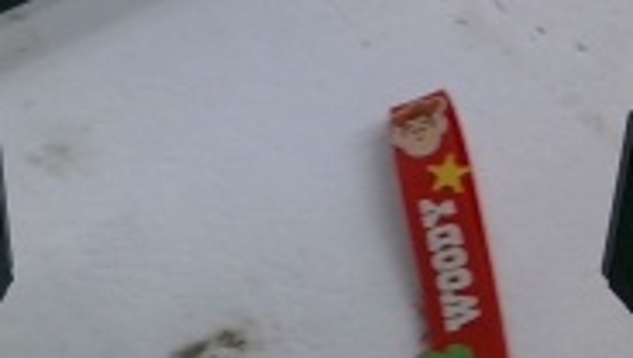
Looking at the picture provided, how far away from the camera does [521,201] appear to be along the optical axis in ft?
0.726

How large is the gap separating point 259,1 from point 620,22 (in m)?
0.128

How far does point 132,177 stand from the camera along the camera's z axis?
0.663 ft

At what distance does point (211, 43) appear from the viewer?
23.3 centimetres

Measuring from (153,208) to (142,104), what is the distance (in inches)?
1.39

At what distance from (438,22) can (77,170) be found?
0.428ft

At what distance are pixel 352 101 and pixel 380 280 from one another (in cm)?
5.9

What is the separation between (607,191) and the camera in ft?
0.751

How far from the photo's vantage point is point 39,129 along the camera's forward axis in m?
0.205

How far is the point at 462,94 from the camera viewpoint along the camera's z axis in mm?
240

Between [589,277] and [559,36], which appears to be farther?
[559,36]

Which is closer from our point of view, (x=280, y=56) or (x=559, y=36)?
(x=280, y=56)

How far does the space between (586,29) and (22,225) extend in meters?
0.197

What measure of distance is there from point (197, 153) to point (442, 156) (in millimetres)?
67

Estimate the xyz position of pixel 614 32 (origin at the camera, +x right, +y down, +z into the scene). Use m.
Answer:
(0.102, -0.051, 0.267)

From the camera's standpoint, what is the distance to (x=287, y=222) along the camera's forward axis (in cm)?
20.4

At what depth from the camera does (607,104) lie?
0.248 m

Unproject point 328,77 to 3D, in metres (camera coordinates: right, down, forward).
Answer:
(0.003, -0.032, 0.234)

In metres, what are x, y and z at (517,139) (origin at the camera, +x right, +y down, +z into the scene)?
(0.060, -0.013, 0.233)

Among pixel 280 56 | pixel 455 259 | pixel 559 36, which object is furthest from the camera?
pixel 559 36

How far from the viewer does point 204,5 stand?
0.242 metres

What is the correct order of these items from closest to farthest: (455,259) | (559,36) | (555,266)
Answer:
(455,259) → (555,266) → (559,36)

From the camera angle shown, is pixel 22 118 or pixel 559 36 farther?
pixel 559 36
